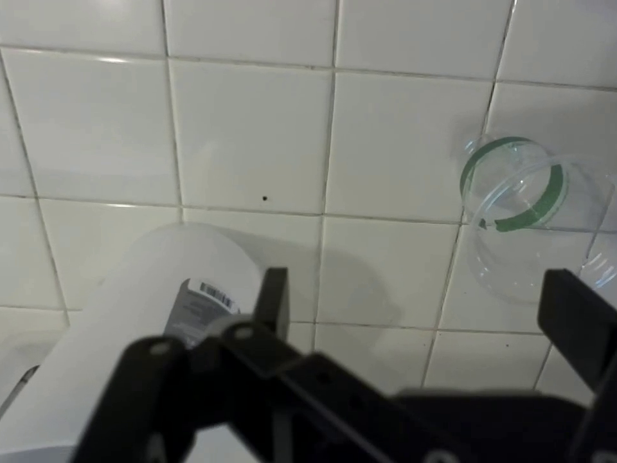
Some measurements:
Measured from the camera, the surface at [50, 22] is 314 mm away.
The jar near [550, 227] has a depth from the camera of 372 mm.
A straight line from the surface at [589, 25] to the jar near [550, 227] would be 151 mm long.
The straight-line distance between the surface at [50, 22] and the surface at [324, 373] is 324 mm.
